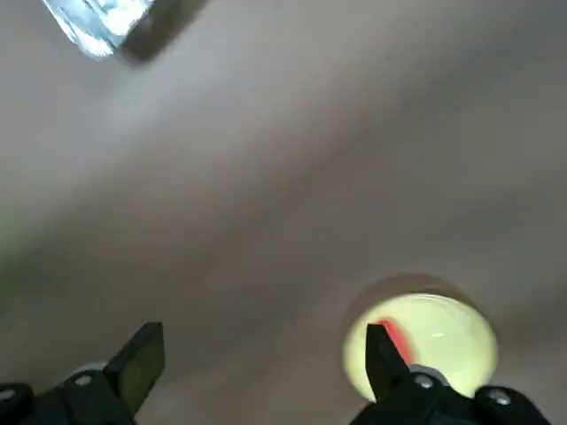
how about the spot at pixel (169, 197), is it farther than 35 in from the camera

Nope

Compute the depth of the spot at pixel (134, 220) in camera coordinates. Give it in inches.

17.5 in

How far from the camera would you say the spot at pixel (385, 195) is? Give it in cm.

40.7 cm

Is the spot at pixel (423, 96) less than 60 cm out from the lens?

Yep

